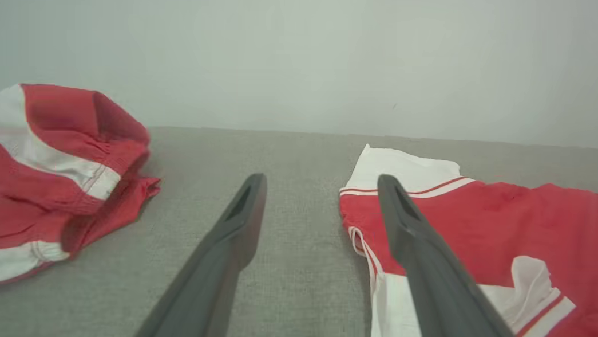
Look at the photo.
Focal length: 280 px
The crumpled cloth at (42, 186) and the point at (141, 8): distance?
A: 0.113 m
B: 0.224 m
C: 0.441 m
C
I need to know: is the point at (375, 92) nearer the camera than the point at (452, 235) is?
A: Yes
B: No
B
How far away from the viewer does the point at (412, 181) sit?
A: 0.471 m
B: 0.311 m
B
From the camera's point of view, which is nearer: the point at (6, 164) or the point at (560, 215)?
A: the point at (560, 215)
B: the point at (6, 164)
B
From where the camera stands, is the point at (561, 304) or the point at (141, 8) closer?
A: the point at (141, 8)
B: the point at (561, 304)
B
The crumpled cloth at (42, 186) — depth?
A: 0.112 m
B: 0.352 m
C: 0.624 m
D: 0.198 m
D
